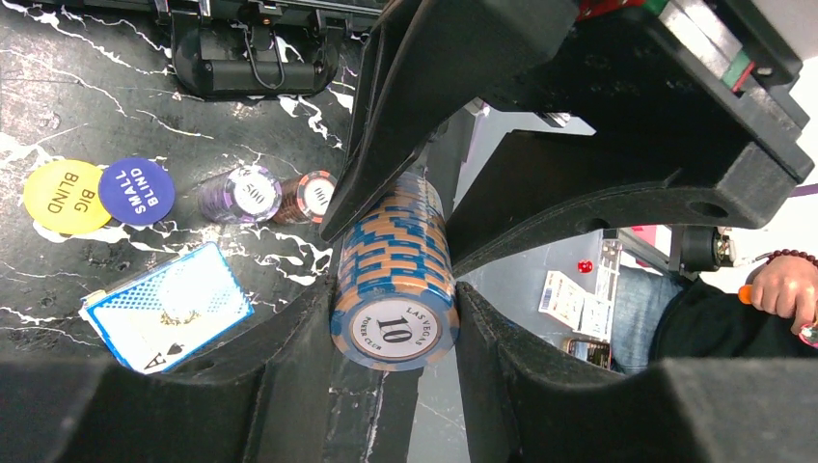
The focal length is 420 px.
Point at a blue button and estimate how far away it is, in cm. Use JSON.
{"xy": [137, 192], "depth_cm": 29.2}
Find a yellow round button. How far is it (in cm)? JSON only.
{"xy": [61, 198], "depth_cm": 26.7}
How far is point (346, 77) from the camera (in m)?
0.411
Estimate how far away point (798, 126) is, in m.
0.095
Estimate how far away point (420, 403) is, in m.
0.468
